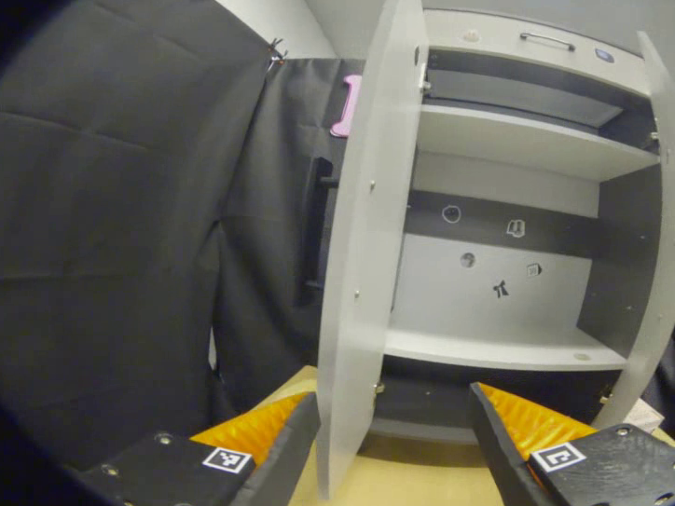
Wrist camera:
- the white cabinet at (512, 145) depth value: 511 mm.
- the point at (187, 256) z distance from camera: 930 mm.
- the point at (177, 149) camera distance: 809 mm.
